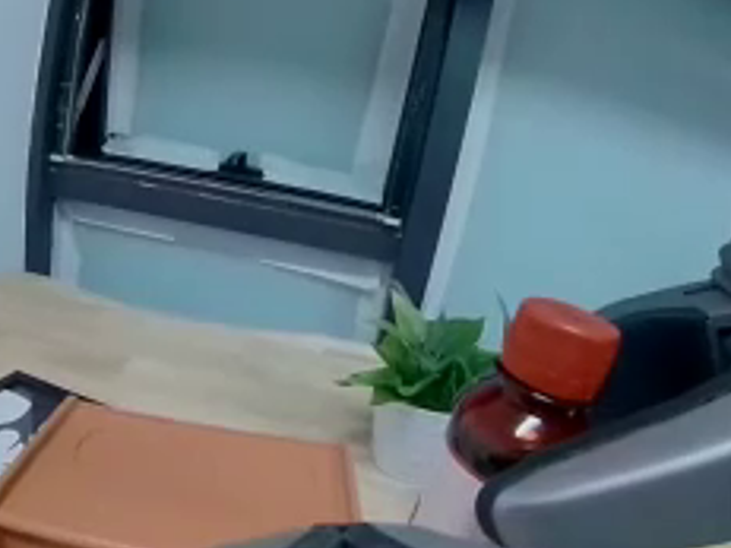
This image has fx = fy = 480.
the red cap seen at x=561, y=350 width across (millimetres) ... 30
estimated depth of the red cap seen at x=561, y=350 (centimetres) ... 11.9
